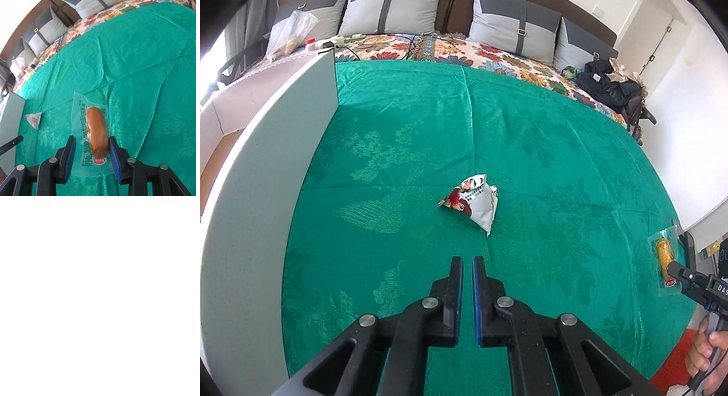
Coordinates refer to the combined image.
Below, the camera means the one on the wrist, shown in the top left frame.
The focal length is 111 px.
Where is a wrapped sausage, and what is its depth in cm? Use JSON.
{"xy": [97, 131], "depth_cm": 10.9}
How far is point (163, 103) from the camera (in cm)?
14.3
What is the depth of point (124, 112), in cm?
17.7
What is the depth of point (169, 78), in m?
0.148
